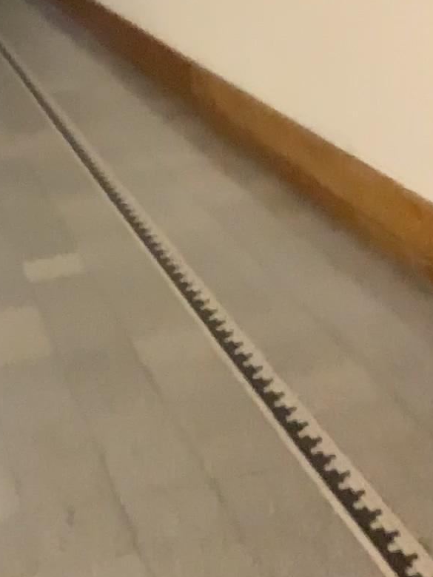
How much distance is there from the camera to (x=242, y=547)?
2.29m

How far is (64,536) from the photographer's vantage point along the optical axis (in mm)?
2370

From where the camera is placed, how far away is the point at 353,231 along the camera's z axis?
3.95 metres

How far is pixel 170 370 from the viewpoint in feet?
9.98

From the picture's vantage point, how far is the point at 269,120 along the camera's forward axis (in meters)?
4.63

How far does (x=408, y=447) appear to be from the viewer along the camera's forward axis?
2.60m

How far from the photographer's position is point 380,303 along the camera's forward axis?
3.37m

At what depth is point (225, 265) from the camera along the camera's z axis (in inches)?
147
